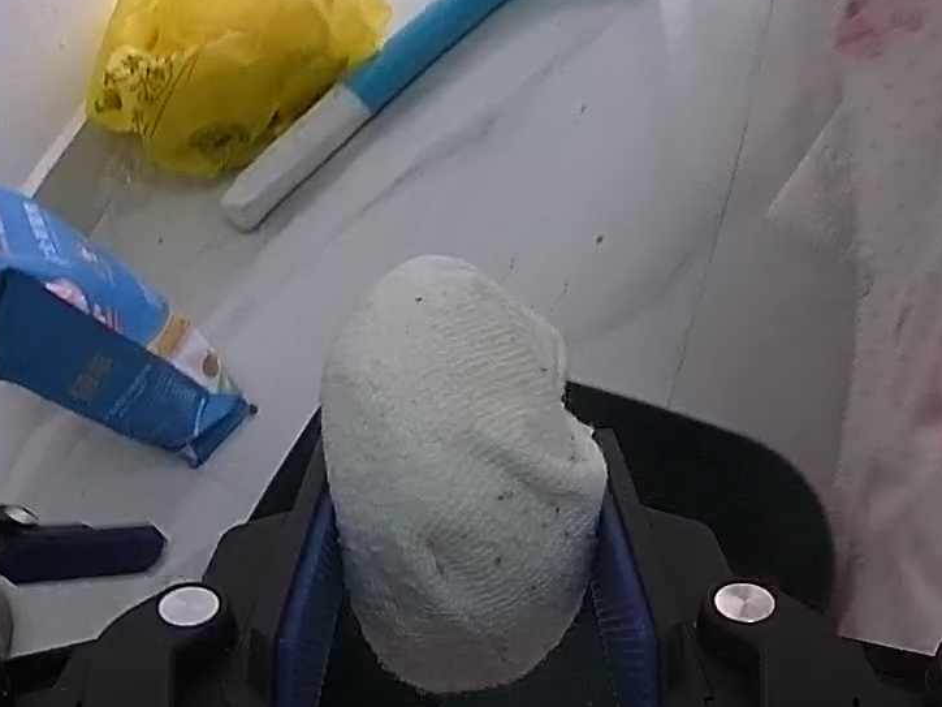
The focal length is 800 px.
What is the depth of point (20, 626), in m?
0.610
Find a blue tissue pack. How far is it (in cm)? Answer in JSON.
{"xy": [59, 315], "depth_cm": 50.5}
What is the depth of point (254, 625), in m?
0.076
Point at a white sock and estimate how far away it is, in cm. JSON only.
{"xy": [463, 474], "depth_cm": 9.3}
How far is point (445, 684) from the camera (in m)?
0.106
